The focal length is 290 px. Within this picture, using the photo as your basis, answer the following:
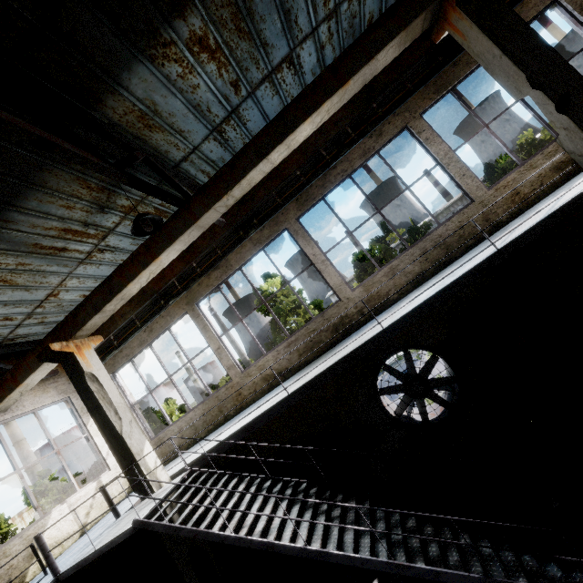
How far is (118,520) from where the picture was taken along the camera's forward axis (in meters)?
5.69

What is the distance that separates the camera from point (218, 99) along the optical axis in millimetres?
5812

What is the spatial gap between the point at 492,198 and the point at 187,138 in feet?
23.7

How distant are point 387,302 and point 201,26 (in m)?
6.73

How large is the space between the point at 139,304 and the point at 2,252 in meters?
4.16

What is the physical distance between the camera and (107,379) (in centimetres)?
670

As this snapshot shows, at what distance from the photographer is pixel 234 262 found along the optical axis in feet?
28.9

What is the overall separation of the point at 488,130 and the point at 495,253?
4247 millimetres

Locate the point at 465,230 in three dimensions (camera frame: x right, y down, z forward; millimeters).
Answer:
(4316, -1529, 7250)

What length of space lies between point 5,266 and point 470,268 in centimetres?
908

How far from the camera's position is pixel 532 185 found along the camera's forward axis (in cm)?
689

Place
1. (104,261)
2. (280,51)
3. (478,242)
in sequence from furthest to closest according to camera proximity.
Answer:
(104,261) → (478,242) → (280,51)

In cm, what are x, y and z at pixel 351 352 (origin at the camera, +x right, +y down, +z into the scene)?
(113, 115, 552)

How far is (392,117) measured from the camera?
25.1 ft

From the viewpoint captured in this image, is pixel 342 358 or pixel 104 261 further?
pixel 104 261

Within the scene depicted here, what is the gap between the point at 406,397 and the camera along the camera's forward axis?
25.1 feet

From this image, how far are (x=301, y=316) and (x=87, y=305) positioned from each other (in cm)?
2183

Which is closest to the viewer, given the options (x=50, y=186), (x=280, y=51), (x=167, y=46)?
(x=167, y=46)

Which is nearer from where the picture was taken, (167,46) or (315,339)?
(167,46)

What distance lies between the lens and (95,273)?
8.03m

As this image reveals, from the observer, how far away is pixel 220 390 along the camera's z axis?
8.96 m

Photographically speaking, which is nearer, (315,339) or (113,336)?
(315,339)

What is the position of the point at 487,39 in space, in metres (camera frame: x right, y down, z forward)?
(2.98, -3.82, 4.42)
